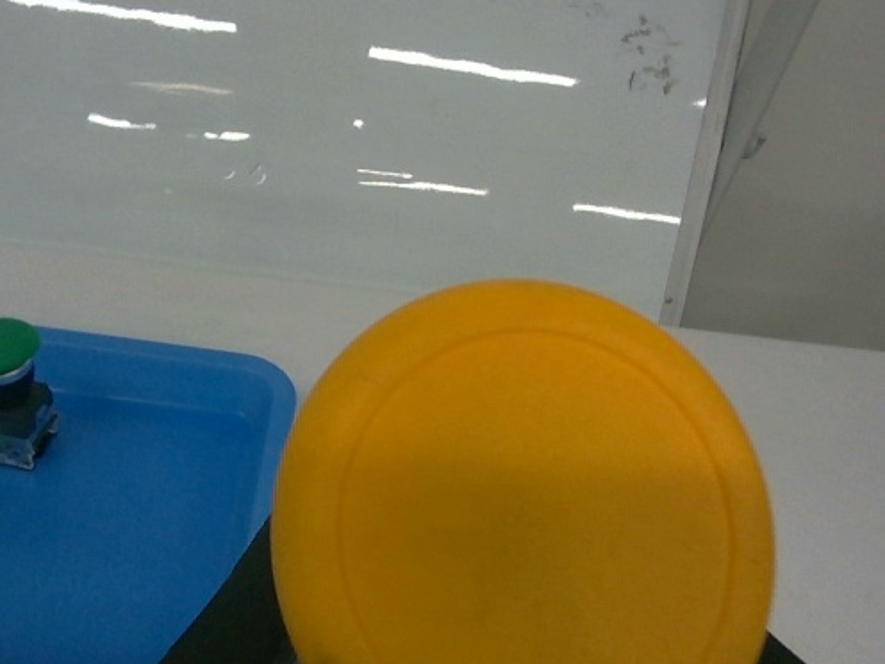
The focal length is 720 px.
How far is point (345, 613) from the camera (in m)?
0.061
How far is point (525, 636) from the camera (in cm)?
6.1
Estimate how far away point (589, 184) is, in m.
0.599
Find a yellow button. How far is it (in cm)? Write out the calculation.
Pixel: (521, 502)
Opposite edges: (277, 492), (768, 492)
Size in the image = 768 - 277 = 491 px
Real size ≈ 4.5 cm
Depth = focal length * real size / size in the image = 720 * 4.5 / 491 = 6.6 cm
